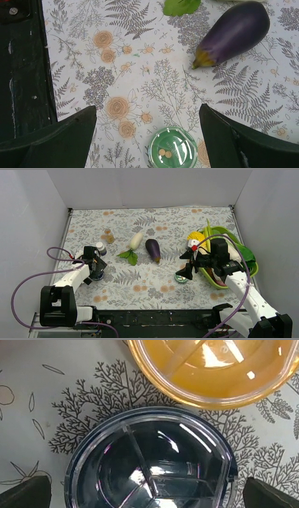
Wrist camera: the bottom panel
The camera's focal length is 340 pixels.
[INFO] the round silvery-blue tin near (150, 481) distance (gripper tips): 5 mm.
